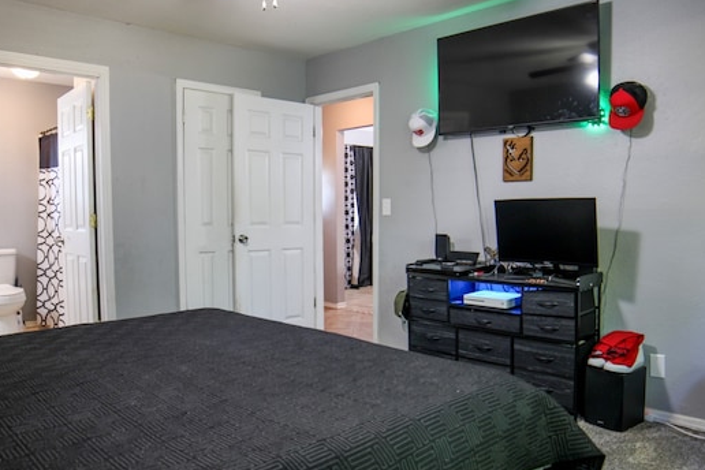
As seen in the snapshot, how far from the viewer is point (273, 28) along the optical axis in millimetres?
3995

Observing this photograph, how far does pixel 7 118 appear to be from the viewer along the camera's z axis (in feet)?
17.5

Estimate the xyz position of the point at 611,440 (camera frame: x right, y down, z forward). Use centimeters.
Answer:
(127, 101, 254)

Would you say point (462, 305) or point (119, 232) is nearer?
point (462, 305)

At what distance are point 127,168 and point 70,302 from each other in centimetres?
125

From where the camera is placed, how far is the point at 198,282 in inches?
167

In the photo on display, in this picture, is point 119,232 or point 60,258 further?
point 60,258

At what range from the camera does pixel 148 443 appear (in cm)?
103

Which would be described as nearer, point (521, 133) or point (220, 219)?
point (521, 133)

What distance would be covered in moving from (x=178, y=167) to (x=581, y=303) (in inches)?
118

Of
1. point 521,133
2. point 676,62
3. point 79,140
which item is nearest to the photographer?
point 676,62

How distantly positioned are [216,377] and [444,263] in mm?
2271

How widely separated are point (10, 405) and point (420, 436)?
933 mm

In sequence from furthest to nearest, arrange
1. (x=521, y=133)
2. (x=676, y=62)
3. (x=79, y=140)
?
(x=79, y=140) > (x=521, y=133) > (x=676, y=62)

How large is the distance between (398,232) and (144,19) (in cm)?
234

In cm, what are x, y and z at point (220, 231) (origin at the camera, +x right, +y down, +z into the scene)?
(-105, -3, 437)

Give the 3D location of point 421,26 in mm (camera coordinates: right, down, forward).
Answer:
(508, -1517, 3921)

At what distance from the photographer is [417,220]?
4.01 m

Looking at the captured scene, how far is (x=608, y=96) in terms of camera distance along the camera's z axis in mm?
2983

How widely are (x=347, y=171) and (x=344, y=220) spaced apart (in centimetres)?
73

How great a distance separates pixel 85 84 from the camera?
3.96 m

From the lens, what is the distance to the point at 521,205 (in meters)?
3.11

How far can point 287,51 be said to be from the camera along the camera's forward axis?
4.63 meters
